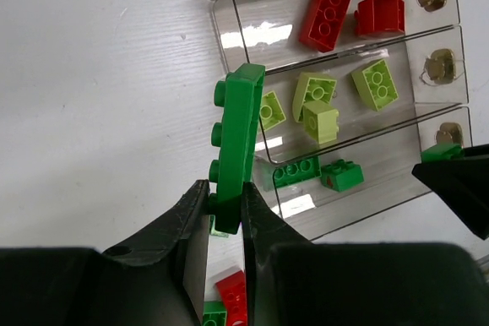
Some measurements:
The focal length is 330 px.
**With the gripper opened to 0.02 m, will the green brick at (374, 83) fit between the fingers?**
no

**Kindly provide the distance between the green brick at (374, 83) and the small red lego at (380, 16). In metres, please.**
0.067 m

